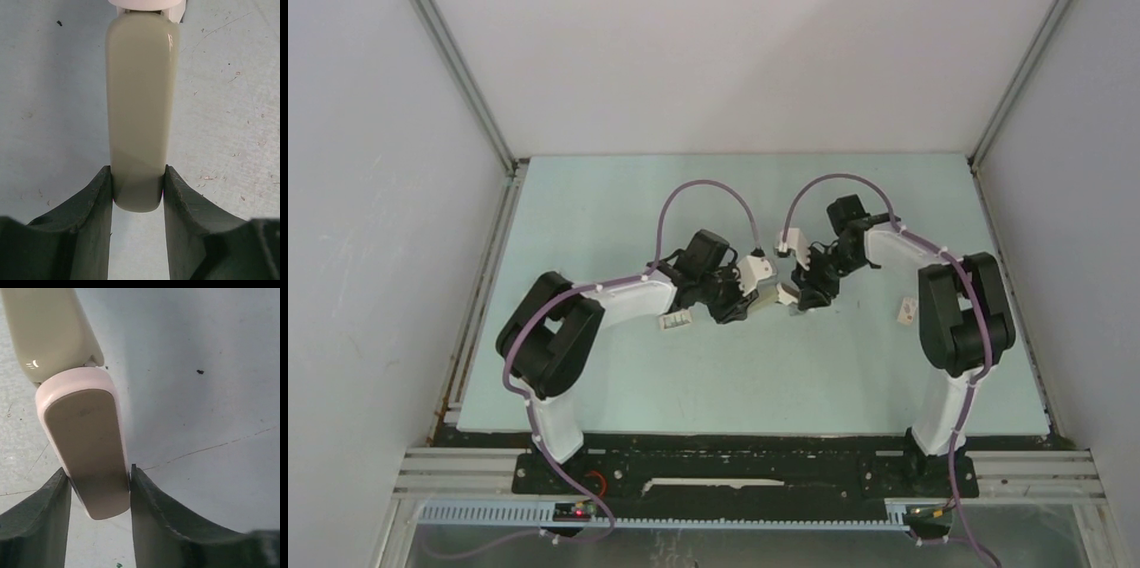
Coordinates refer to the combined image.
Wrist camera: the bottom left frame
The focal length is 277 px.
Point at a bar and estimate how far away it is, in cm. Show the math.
Location: (47, 326)
Opposite edges: (12, 339), (85, 315)
Apparent size = sqrt((85 - 12)^2 + (339 - 315)^2) = 77 px
Physical size ≈ 2.7 cm
Distance = focal length * physical size / apparent size = 277 * 2.7 / 77 = 9.7 cm
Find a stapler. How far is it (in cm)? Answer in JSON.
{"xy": [85, 448], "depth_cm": 11.1}
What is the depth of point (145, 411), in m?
0.172
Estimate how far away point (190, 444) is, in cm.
17.2
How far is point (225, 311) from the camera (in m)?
0.156
